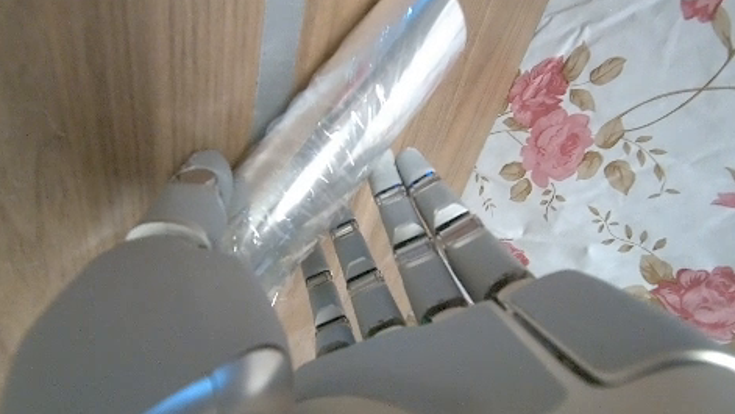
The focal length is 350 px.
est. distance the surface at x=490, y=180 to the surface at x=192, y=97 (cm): 35.0
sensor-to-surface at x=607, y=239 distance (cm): 34.2
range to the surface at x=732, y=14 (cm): 27.5
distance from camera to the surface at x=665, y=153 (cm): 30.5
